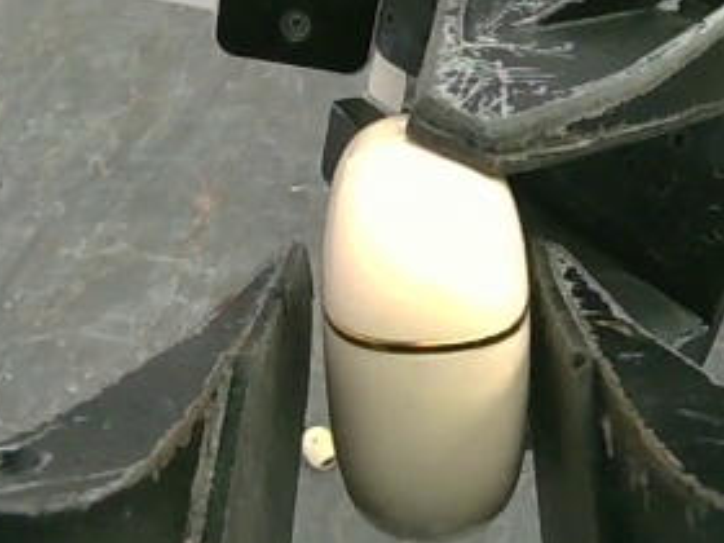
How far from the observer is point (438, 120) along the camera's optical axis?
116 mm

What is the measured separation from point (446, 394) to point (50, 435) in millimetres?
40

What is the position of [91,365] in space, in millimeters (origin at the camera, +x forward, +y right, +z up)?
(508, -129, -44)

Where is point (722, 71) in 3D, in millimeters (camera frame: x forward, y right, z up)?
(140, 52, 29)

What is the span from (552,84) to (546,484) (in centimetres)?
4.9

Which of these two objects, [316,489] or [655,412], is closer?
[655,412]

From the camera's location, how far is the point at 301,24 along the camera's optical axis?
0.254 meters

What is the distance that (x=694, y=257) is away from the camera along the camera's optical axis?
0.184m

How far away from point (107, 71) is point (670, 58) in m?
0.687

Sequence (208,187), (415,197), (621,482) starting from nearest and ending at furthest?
(621,482) < (415,197) < (208,187)

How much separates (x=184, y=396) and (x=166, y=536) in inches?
0.97

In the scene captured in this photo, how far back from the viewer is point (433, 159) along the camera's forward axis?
11.4cm

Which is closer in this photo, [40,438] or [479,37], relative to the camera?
[40,438]

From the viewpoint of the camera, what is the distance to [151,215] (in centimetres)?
61.4

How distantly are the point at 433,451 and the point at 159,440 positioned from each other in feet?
0.116

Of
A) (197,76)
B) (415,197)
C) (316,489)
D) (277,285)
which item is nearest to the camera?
(415,197)

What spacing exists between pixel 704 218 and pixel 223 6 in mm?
134

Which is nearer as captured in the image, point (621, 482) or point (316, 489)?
point (621, 482)

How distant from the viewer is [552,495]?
121mm

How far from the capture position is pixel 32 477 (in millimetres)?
74

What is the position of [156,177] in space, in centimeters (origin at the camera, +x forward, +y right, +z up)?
(64.6, -12.8, 6.1)

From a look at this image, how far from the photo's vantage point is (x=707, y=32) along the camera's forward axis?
0.440 ft

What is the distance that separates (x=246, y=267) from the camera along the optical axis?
57.5cm
